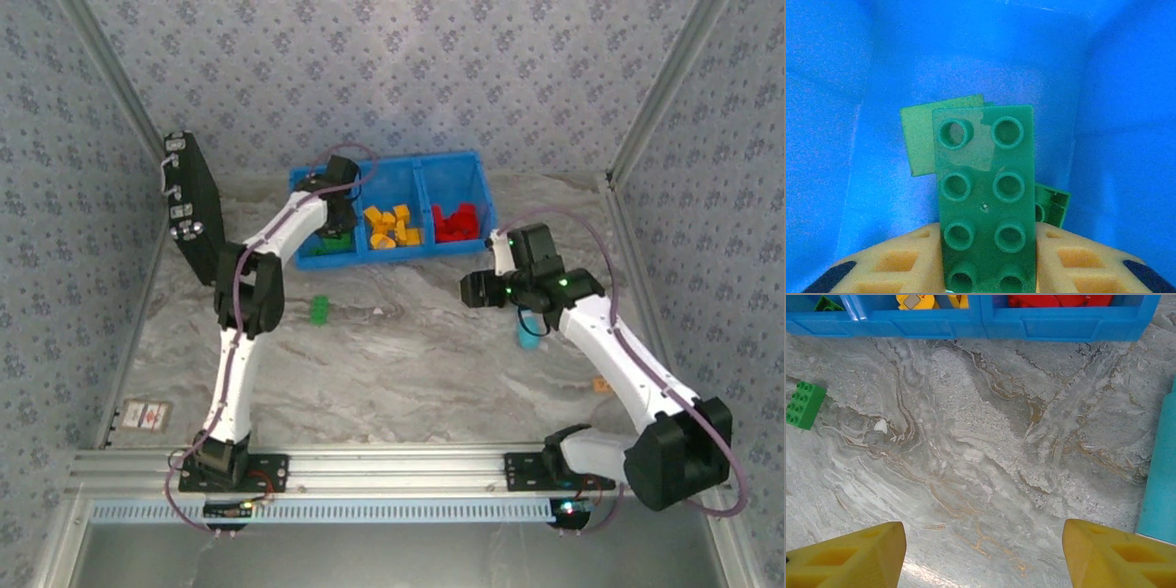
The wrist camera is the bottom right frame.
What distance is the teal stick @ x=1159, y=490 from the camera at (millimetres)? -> 200mm
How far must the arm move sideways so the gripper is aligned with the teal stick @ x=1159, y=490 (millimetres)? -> right: 150mm
